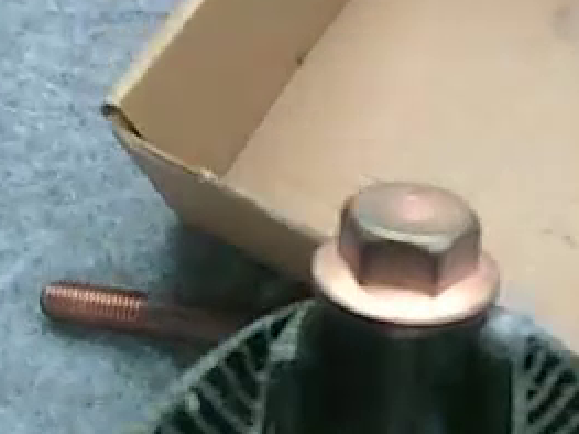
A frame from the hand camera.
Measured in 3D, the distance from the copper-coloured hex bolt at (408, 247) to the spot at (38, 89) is 8.2 inches.
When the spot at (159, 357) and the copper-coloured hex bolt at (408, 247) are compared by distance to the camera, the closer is the copper-coloured hex bolt at (408, 247).
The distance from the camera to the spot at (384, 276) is 4.3 inches.
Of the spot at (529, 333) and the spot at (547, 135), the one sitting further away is the spot at (547, 135).
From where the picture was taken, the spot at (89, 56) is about 11.7 inches away.
